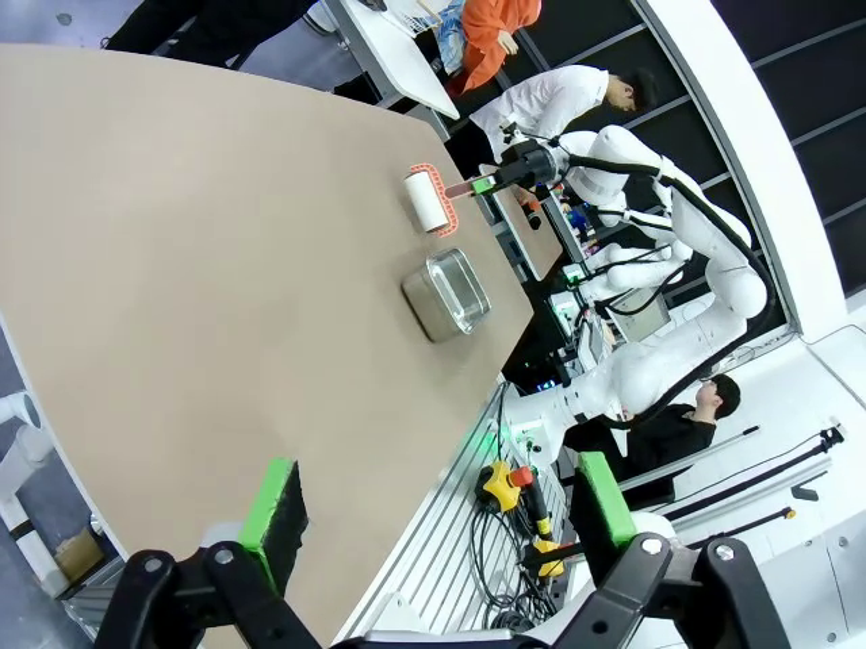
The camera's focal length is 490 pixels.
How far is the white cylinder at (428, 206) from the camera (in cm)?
86.0
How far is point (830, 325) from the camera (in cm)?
395.6
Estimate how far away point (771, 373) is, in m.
3.985
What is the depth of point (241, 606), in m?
0.081
